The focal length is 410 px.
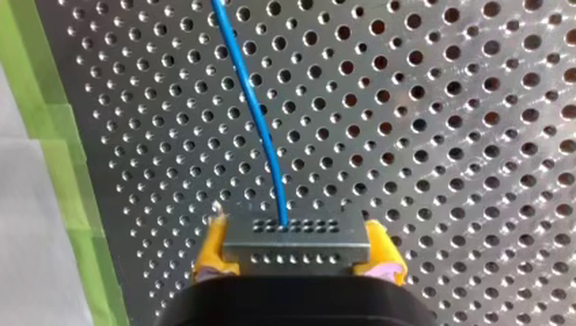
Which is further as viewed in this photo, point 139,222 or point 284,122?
point 139,222

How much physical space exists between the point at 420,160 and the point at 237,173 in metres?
0.127

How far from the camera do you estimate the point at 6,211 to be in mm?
381

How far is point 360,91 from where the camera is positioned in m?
0.255

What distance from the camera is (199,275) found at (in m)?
0.113

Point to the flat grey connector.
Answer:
(295, 235)

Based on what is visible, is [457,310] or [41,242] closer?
[457,310]

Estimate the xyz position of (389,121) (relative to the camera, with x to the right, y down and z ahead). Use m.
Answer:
(0.062, -0.033, 0.257)

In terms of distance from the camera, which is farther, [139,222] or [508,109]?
[139,222]

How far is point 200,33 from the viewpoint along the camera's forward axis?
0.268m

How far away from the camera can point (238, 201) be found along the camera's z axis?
30.6cm

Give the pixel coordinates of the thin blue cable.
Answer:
(254, 107)

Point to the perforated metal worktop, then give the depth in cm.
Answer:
(440, 136), 25.4 cm

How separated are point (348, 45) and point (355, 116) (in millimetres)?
43

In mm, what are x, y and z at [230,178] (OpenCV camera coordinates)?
(-44, 3, 301)

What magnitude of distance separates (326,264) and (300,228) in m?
0.012

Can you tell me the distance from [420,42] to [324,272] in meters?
0.174

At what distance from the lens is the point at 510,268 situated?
0.271 meters

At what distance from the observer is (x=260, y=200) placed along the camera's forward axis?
30.1 cm

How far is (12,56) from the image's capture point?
0.312 metres
